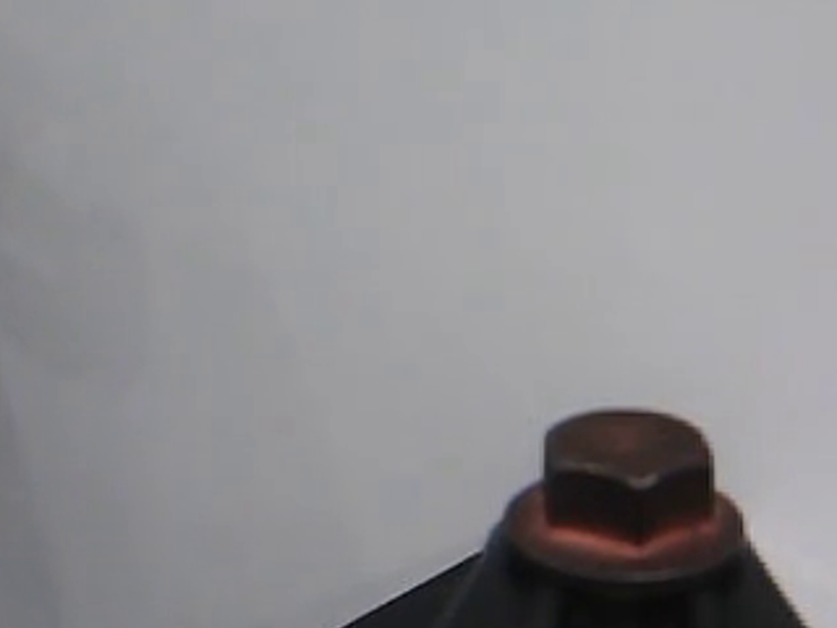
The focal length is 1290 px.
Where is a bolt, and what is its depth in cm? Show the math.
Location: (626, 474)
Endpoints: (545, 477), (712, 477)
Apparent span = 712 - 545 = 167 px
Real span ~ 1.3 cm
Depth = focal length * real span / apparent span = 1290 * 1.3 / 167 = 10.0 cm
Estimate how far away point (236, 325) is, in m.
0.917
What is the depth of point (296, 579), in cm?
93.0
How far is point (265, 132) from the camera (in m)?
0.864
